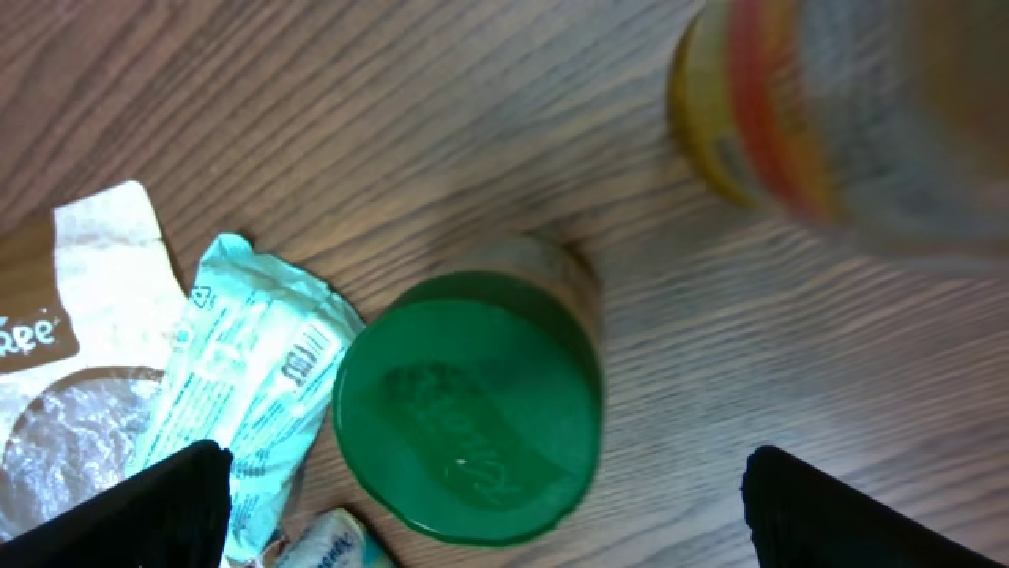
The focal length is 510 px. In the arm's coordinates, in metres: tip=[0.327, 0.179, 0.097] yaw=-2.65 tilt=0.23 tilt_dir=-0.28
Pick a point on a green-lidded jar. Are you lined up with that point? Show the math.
Green-lidded jar: at (467, 393)
Going straight down, the gripper lands at: (514, 416)
Error right in the image ≈ -0.011 m
Error up in the image ≈ 0.005 m
Image right, in the arm's axes = (cos(yaw), sin(yaw)) = (cos(-2.65), sin(-2.65)) = (-0.882, -0.472)
Image up, in the arm's axes = (-sin(yaw), cos(yaw)) = (0.472, -0.882)
Move = error right * image right + error up * image up = -0.011 * (-0.882, -0.472) + 0.005 * (0.472, -0.882) = (0.012, 0.001) m
Goal = tip + move = (0.327, 0.179) + (0.012, 0.001) = (0.339, 0.180) m
Length of the move = sqrt(0.012^2 + 0.001^2) = 0.012 m
Lined up (within 0.02 m)? 0.012 < 0.02, so yes
